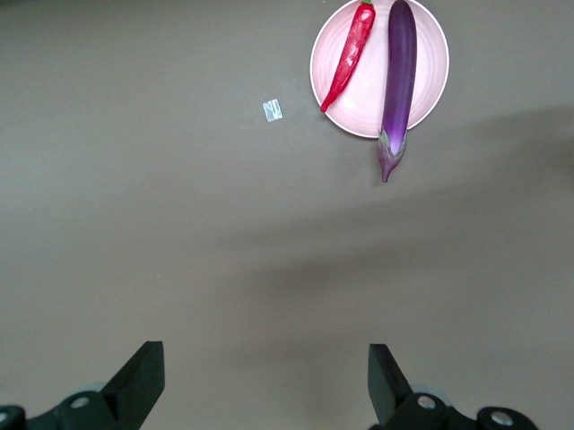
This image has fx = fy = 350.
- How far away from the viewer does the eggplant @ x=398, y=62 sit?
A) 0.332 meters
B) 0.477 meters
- B) 0.477 meters
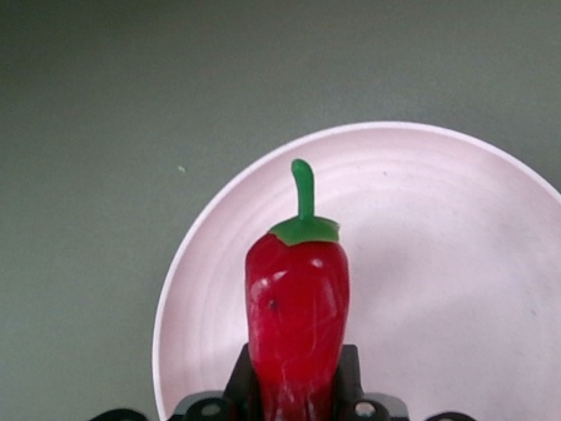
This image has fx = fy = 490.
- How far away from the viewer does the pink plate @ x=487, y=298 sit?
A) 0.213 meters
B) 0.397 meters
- A) 0.213 meters
